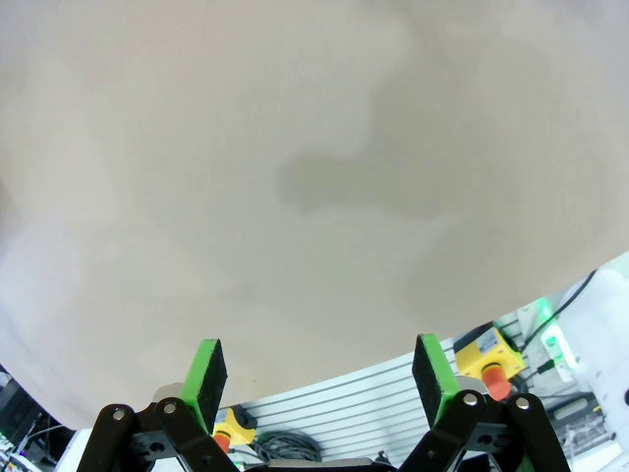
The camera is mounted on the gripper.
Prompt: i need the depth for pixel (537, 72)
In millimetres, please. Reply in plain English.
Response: That's 194 millimeters.

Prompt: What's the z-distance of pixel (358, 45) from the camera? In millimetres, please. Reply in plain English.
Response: About 207 millimeters.

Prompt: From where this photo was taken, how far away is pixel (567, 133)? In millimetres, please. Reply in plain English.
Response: Pixel (567, 133) sits about 210 millimeters away.

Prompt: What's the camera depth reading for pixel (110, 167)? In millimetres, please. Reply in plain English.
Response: Pixel (110, 167) sits about 271 millimeters away.

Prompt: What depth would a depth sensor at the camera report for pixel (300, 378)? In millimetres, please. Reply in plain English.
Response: Roughly 363 millimeters from the viewpoint.

